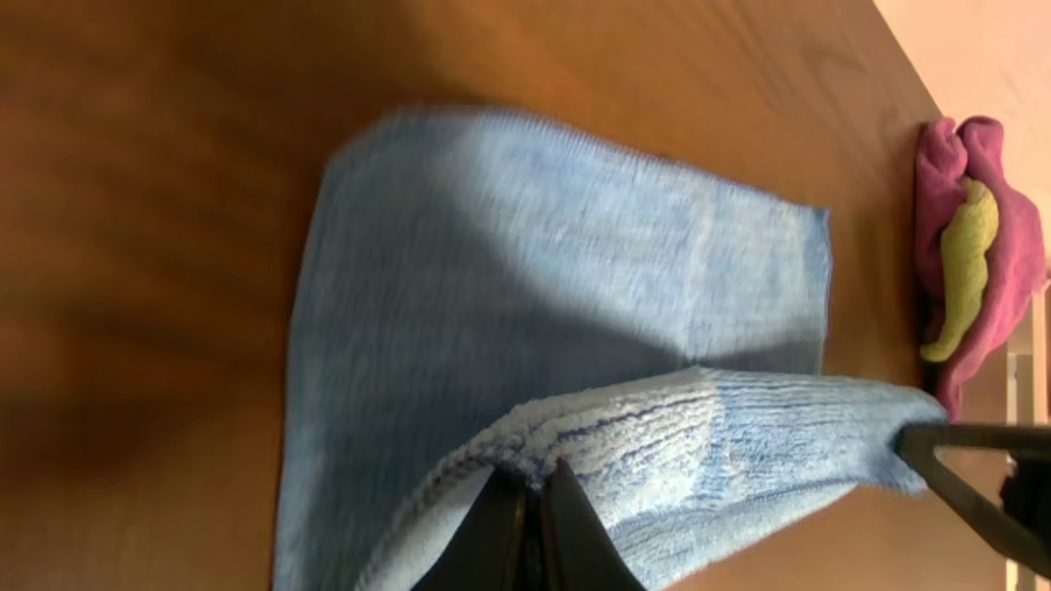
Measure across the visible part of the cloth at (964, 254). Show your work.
Physical size ≈ 15.1 cm
Edge pixels: (945, 360), (978, 183)
Apparent size = sqrt((978 - 945)^2 + (360 - 183)^2) = 180 px
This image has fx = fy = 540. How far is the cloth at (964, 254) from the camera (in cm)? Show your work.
Depth = focal length * physical size / apparent size = 540 * 15.1 / 180 = 45.3 cm
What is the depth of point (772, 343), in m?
0.279
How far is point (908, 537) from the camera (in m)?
0.445
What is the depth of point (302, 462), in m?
0.129
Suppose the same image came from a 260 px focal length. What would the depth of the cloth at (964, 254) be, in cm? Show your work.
Depth = focal length * physical size / apparent size = 260 * 15.1 / 180 = 21.8 cm
